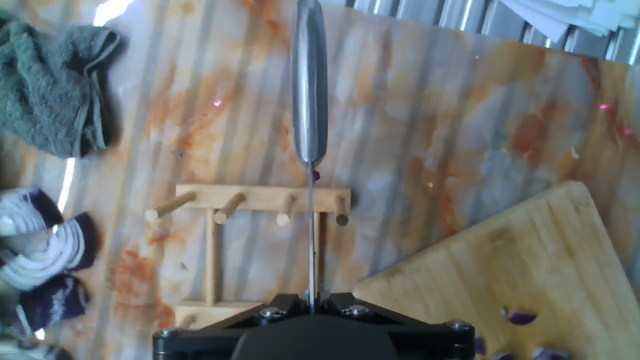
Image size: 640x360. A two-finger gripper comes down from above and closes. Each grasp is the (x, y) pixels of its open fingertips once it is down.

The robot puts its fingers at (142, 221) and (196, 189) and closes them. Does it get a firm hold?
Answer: Yes

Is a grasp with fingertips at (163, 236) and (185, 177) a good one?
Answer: Yes

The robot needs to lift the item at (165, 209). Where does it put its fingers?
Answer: [[165, 188], [182, 220]]

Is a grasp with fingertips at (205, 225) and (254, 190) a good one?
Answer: Yes

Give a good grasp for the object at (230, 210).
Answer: [[217, 194], [245, 217]]

